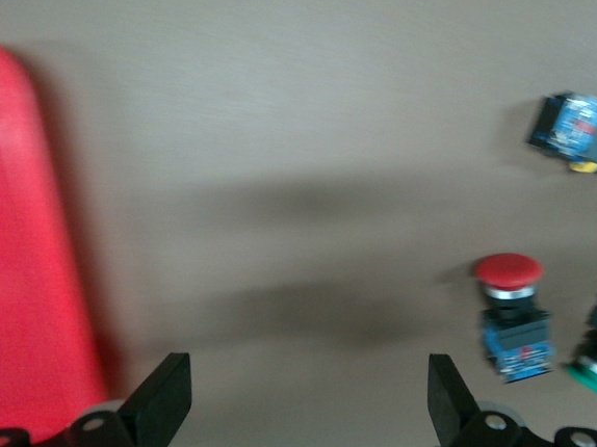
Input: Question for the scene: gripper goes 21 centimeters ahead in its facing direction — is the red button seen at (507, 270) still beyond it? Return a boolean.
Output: false
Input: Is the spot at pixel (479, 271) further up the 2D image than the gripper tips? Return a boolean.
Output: true
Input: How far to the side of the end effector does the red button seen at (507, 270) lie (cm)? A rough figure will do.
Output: right by 12
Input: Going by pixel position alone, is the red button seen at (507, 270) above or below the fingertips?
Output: above
